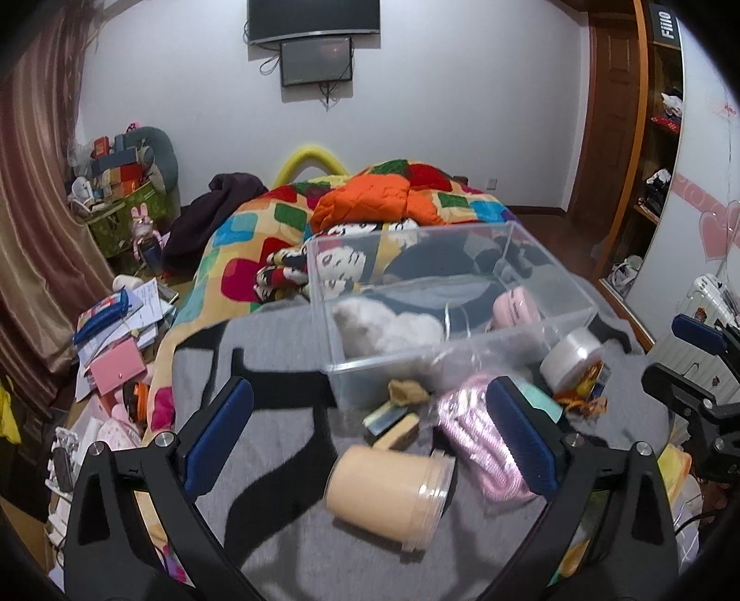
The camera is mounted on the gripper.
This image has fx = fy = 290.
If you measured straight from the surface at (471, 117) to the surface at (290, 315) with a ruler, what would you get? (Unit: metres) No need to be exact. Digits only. 1.89
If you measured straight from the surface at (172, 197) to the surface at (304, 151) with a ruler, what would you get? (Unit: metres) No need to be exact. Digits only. 0.89
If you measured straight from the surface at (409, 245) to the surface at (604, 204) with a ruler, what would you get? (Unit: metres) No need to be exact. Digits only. 2.30
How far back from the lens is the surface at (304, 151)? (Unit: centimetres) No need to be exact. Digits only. 151
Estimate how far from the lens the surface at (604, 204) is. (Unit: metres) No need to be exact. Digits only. 1.57
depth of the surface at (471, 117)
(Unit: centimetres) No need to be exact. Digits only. 153
